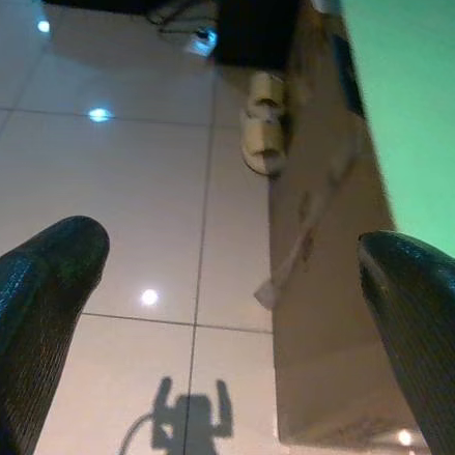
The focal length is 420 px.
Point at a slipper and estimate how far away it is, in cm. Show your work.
Position in the image: (264, 134)
Edges: (263, 118), (263, 174)
Apparent size = 174 − 118 = 56 px
True size ≈ 13.6 cm
Distance from the camera = focal length × true size ÷ apparent size = 420 × 13.6 ÷ 56 = 102.0 cm
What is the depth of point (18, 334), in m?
0.06
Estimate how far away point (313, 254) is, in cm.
57.0
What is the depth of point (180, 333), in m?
0.80
